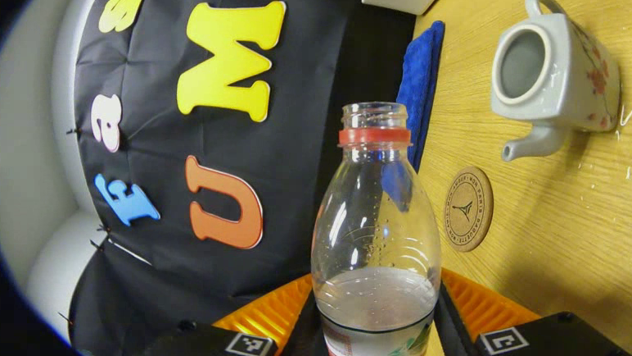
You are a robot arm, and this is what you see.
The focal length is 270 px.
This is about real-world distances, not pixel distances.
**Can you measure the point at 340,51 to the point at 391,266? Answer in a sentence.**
The distance from the point at 340,51 to the point at 391,266 is 58.8 centimeters.

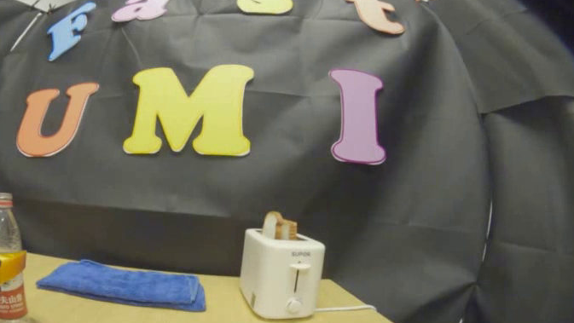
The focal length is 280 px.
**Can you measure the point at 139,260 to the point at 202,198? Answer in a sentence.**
The distance from the point at 139,260 to the point at 202,198 is 28.5 centimeters.

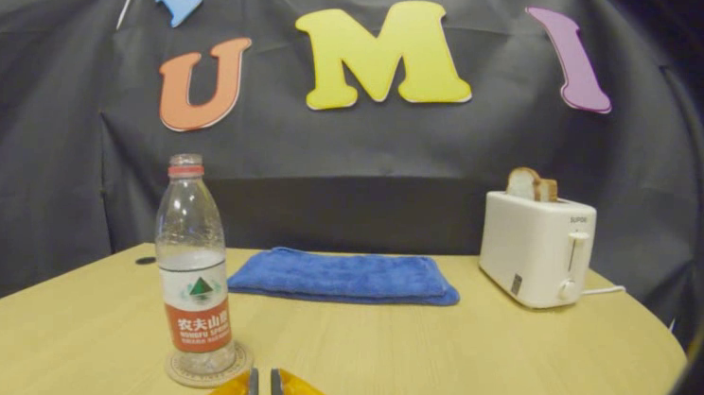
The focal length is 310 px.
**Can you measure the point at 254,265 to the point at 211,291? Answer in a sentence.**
The distance from the point at 254,265 to the point at 211,291 is 31.9 centimeters.

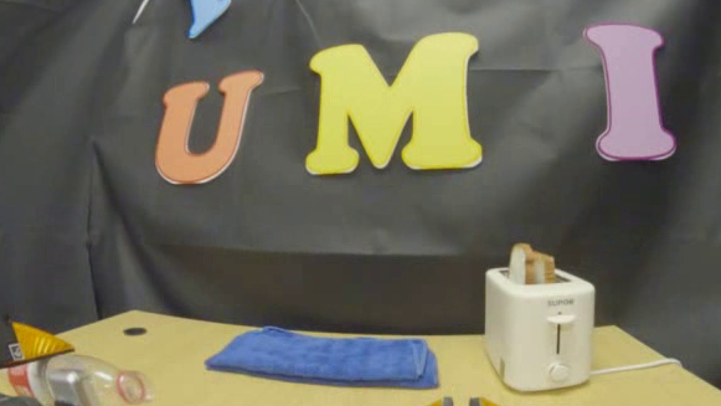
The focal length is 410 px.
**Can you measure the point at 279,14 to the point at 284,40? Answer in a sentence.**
The distance from the point at 279,14 to the point at 284,40 is 10.7 centimeters.

